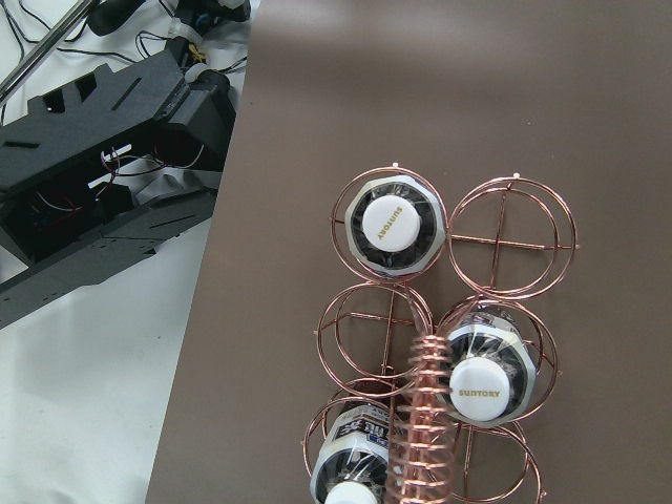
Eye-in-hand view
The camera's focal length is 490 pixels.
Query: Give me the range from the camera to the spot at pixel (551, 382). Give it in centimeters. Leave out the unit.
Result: 43.7
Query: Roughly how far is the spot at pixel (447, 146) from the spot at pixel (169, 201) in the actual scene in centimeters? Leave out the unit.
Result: 27.9
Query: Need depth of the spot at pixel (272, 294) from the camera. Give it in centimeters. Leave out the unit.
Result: 50.2
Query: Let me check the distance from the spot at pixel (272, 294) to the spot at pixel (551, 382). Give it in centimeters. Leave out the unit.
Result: 27.6
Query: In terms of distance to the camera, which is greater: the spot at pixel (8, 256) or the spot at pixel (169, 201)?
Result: spot at pixel (8, 256)
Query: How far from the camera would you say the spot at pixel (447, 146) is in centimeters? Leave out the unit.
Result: 46.2
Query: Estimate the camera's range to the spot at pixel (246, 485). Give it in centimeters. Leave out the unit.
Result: 50.8
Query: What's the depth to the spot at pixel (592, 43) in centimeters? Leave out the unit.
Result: 43.3
